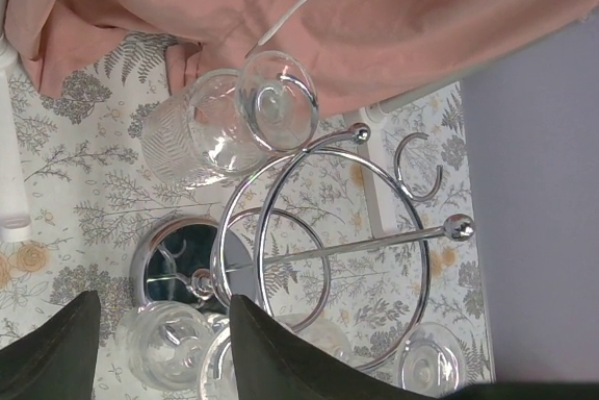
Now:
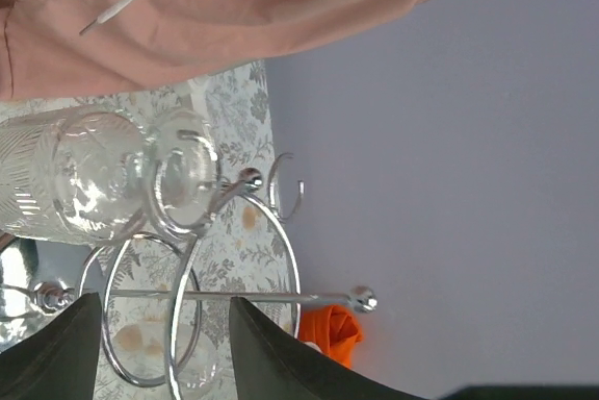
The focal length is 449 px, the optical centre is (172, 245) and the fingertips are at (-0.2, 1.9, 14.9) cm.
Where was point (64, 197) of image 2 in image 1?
[198, 142]
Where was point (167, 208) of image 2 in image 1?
[262, 131]
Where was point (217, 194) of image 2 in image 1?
[312, 131]
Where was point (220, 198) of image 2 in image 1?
[318, 139]
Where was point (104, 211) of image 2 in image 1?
[228, 150]
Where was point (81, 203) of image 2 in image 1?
[212, 146]
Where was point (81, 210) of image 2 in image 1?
[212, 152]
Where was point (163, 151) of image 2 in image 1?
[258, 86]
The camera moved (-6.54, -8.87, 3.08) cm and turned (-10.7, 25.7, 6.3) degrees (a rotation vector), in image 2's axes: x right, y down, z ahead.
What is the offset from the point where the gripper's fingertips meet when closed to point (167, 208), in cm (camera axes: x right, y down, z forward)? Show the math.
Match in image 1: (262, 131)
Lens distortion: small
With the camera's turn undone = (262, 131) rotated by (10.7, -25.7, -6.3) degrees = (36, 33)
Parallax in y = 33 - 208 = -175 px
Pixels from centre = 33 - 245 = -212 px
Depth = (focal length * move down - pixels from centre * move ahead) / parallax = (449 * (-8.87) - (-212) * 3.08) / (-175) = (-3982.63 - (-652.96)) / (-175) = -3329.67 / (-175) = 19.0 cm
Right of the camera = (x - centre x) * depth / focal length = (167 - 172) * 19.0 / 449 = -0.2 cm
Down from the camera = (y - centre y) * depth / focal length = (208 - 245) * 19.0 / 449 = -1.6 cm
Offset = (right, down, depth) - fingertips = (-0.2, -1.6, 19.0) - (-0.2, 1.9, 14.9) = (0.0, -3.5, 4.1) cm
Is that point where the fingertips would close? no
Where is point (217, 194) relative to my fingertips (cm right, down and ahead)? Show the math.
Match in image 1: (312, 131)
Lens distortion: small
With the camera's turn undone = (312, 131) rotated by (10.7, -25.7, -6.3) degrees = (89, 36)
Parallax in y = 36 - 194 = -158 px
Pixels from centre = 36 - 245 = -209 px
Depth = (focal length * move down - pixels from centre * move ahead) / parallax = (449 * (-8.87) - (-209) * 3.08) / (-158) = (-3982.63 - (-643.72)) / (-158) = -3338.91 / (-158) = 21.1 cm
Right of the camera = (x - centre x) * depth / focal length = (217 - 172) * 21.1 / 449 = 2.1 cm
Down from the camera = (y - centre y) * depth / focal length = (194 - 245) * 21.1 / 449 = -2.4 cm
Offset = (right, down, depth) - fingertips = (2.1, -2.4, 21.1) - (-0.2, 1.9, 14.9) = (2.3, -4.3, 6.2) cm
Is that point where the fingertips would close? no
